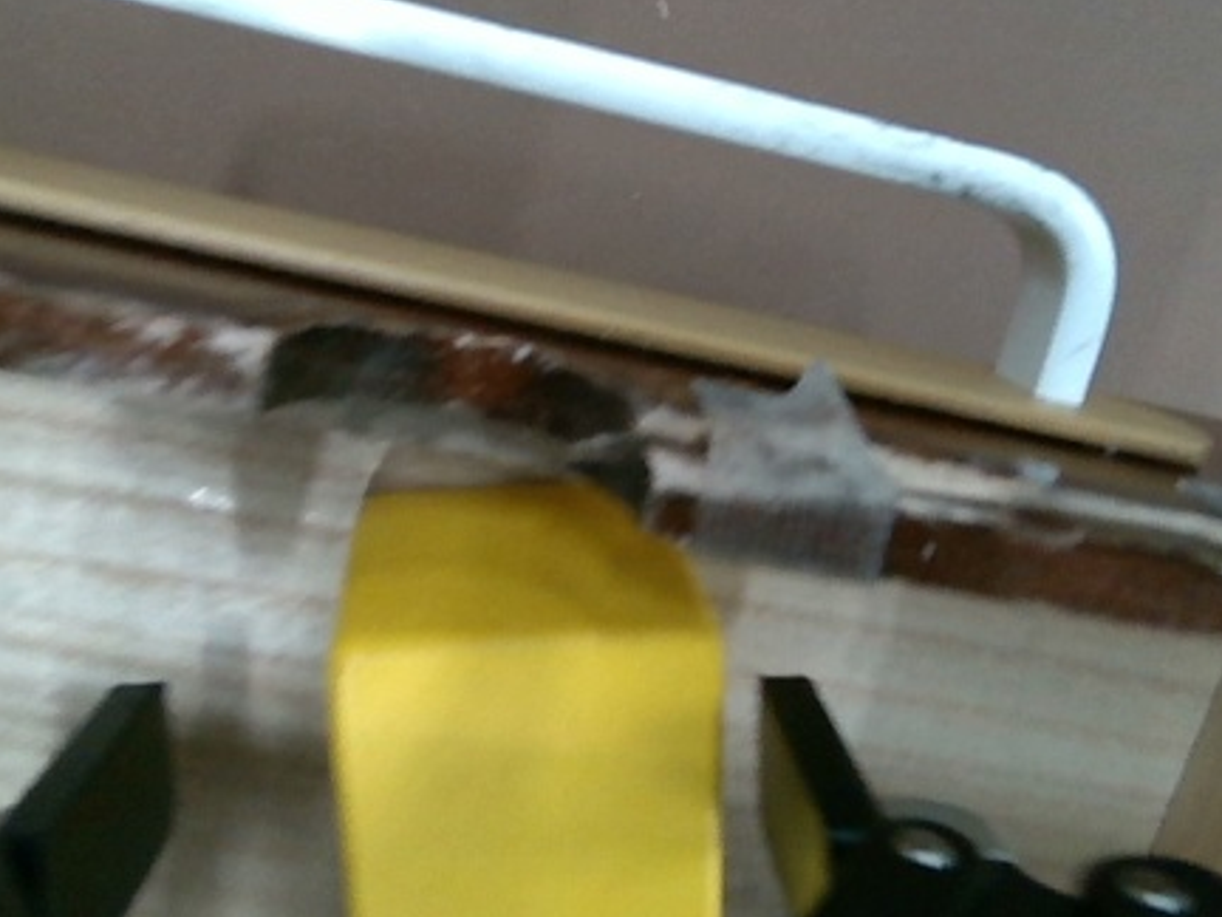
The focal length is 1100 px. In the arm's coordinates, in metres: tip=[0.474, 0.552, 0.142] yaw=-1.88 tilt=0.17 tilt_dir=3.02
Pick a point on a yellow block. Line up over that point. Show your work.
Yellow block: pixel (519, 717)
Going straight down, the gripper lands at: (466, 708)
Error right in the picture: about 0.007 m
Error up in the picture: about 0.020 m
Picture right, in the arm's axes = (cos(yaw), sin(yaw)) = (cos(-1.88), sin(-1.88)) = (-0.304, -0.953)
Picture up, in the arm's axes = (-sin(yaw), cos(yaw)) = (0.953, -0.304)
Move = error right * picture right + error up * picture up = 0.007 * (-0.304, -0.953) + 0.020 * (0.953, -0.304) = (0.017, -0.013) m
Target = tip + move = (0.474, 0.552) + (0.017, -0.013) = (0.491, 0.539) m
Distance to move = sqrt(0.017^2 + (-0.013)^2) = 0.021 m
Already lined up (within 0.02 m)? 0.021 >= 0.02, so no
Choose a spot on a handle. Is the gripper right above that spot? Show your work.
Handle: pixel (473, 52)
Going straight down, the gripper lands at: (466, 708)
Error right in the picture: about 0.003 m
Error up in the picture: about 0.095 m
Picture right, in the arm's axes = (cos(yaw), sin(yaw)) = (cos(-1.88), sin(-1.88)) = (-0.304, -0.953)
Picture up, in the arm's axes = (-sin(yaw), cos(yaw)) = (0.953, -0.304)
Move = error right * picture right + error up * picture up = 0.003 * (-0.304, -0.953) + 0.095 * (0.953, -0.304) = (0.090, -0.032) m
Target = tip + move = (0.474, 0.552) + (0.090, -0.032) = (0.564, 0.520) m
Distance to move = sqrt(0.090^2 + (-0.032)^2) = 0.096 m
Lined up (within 0.02 m)? 0.096 >= 0.02, so no
